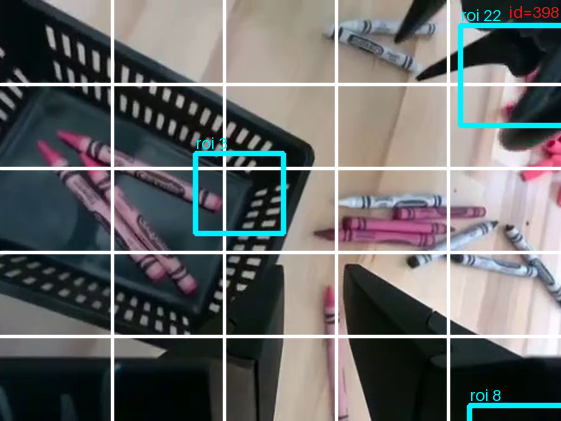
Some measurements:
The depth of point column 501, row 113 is thirty-two centimetres.
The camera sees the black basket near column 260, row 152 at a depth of twenty centimetres.
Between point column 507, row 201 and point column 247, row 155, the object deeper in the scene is point column 507, row 201.
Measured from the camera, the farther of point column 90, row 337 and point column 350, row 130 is point column 350, row 130.
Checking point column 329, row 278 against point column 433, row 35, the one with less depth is point column 329, row 278.
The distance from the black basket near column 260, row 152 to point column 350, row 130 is nine centimetres.
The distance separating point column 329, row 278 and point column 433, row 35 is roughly twenty-two centimetres.
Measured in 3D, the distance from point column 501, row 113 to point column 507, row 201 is eight centimetres.
